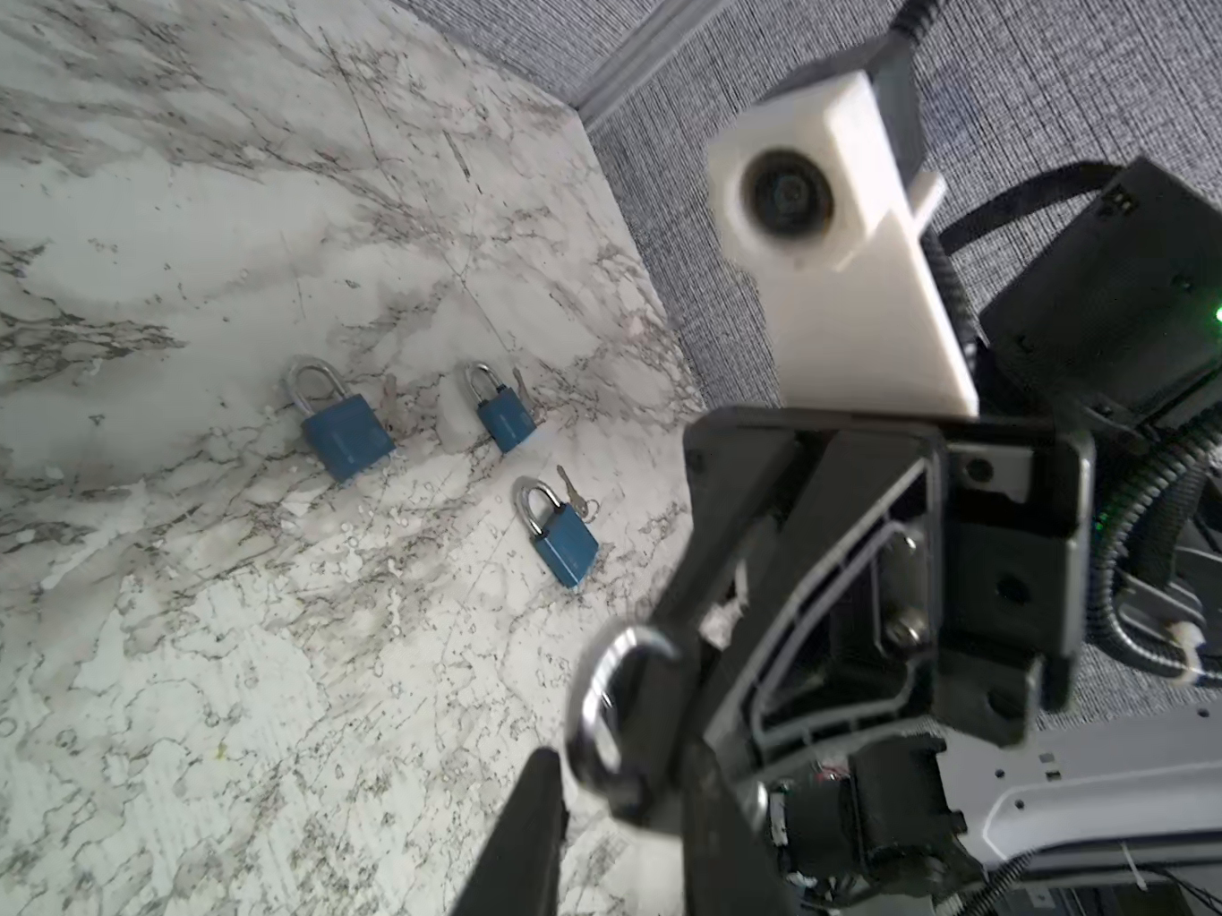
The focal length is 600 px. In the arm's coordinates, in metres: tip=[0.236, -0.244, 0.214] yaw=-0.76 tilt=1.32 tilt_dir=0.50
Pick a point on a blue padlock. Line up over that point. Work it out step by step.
Blue padlock: pixel (507, 416)
Spot straight below the gripper: (614, 784)
Gap right in the picture ≈ 0.107 m (measured parallel to the ground, though from here the point appears left of the landing spot)
Gap up in the picture ≈ 0.258 m
Picture right, in the arm's axes = (cos(yaw), sin(yaw)) = (cos(-0.76), sin(-0.76)) = (0.725, -0.689)
Picture up, in the arm's axes = (-sin(yaw), cos(yaw)) = (0.689, 0.725)
Move = gap right × picture right + gap up × picture up = 0.107 × (0.725, -0.689) + 0.258 × (0.689, 0.725) = (0.255, 0.113) m
Target = tip + move = (0.236, -0.244) + (0.255, 0.113) = (0.491, -0.131) m
Length of the move = √(0.255² + 0.113²) = 0.279 m
Already lined up (within 0.02 m)? 0.279 ≥ 0.02, so no
